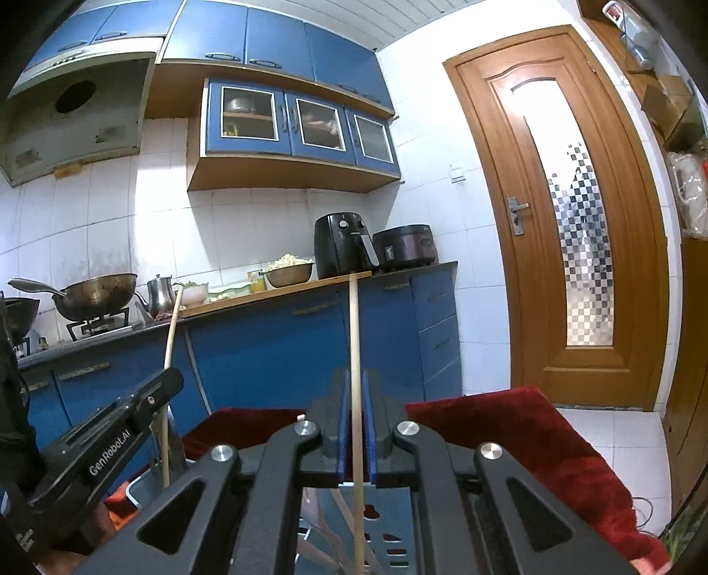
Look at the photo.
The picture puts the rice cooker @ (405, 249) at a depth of 1.252 m.
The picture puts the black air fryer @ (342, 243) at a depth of 1.101 m.
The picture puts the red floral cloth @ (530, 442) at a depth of 0.223 m.
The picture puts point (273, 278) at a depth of 0.968 m.
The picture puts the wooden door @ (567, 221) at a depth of 0.879 m.
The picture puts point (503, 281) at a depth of 1.169 m.
